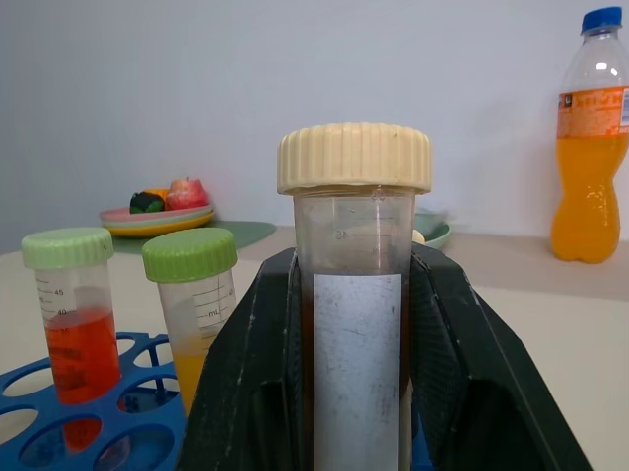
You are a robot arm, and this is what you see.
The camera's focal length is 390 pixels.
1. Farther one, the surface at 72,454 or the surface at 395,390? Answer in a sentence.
Of the surface at 72,454 and the surface at 395,390, the one with the larger depth is the surface at 72,454.
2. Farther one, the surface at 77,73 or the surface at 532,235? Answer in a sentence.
Of the surface at 77,73 and the surface at 532,235, the one with the larger depth is the surface at 77,73.
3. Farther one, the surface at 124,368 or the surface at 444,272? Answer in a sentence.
Of the surface at 124,368 and the surface at 444,272, the one with the larger depth is the surface at 124,368.
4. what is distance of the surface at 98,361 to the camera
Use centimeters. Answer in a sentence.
Looking through the camera, the surface at 98,361 is about 17.2 cm away.
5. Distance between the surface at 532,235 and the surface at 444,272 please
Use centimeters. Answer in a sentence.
distance from the surface at 532,235 to the surface at 444,272 is roughly 51.0 cm
